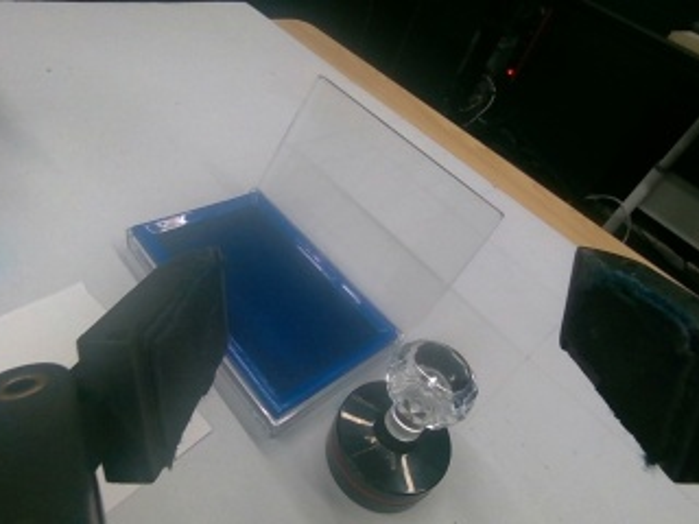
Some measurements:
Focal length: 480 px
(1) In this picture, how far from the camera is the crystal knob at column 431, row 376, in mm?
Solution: 170 millimeters
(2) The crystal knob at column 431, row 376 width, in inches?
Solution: 1.3 inches
